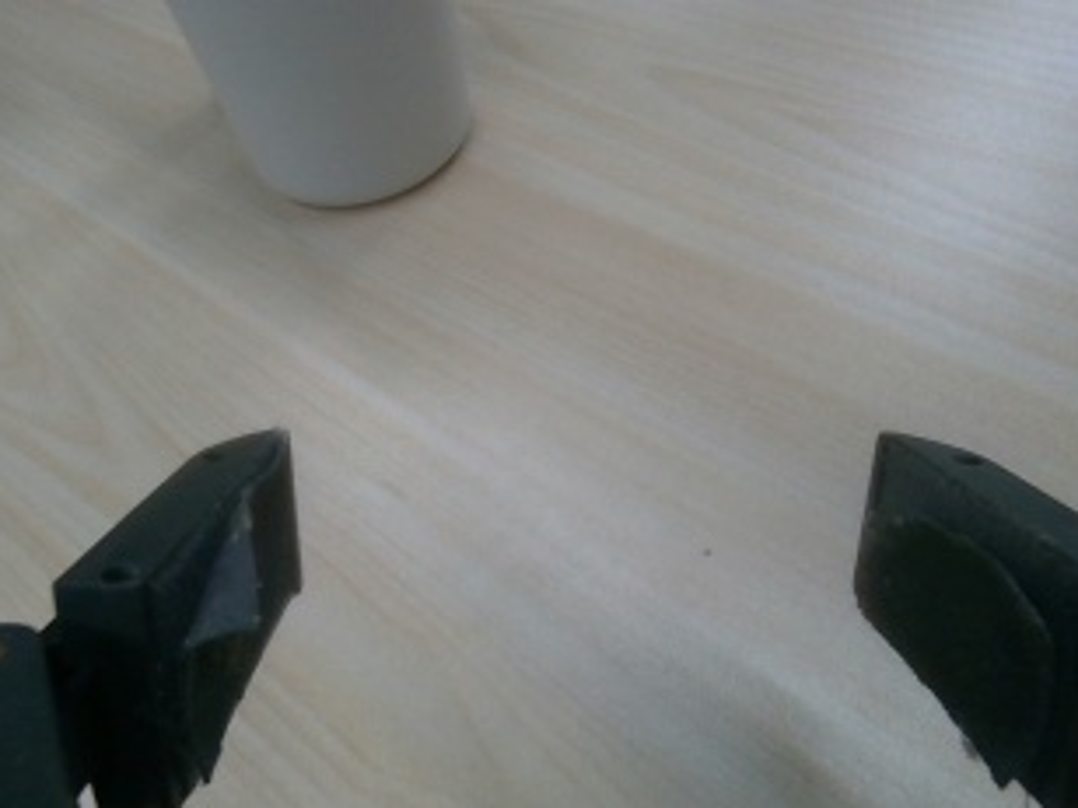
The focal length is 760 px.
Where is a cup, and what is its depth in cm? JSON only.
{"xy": [334, 75], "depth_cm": 19.2}
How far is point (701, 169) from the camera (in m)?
0.213
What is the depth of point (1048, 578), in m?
0.068
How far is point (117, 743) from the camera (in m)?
0.066
